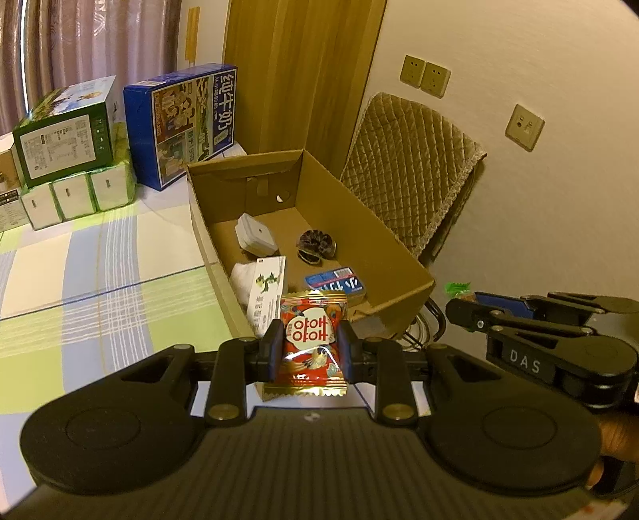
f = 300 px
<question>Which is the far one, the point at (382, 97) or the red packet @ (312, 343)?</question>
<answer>The point at (382, 97)</answer>
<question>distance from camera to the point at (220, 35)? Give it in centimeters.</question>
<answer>Around 60.8 centimeters</answer>
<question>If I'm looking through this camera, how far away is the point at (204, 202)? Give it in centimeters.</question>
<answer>Around 48.4 centimeters</answer>
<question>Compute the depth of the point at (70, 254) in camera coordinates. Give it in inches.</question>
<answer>Around 16.1 inches</answer>
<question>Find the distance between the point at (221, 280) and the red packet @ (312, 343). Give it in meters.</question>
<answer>Around 0.191 meters</answer>
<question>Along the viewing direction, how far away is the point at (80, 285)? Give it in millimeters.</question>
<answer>Around 376 millimeters</answer>
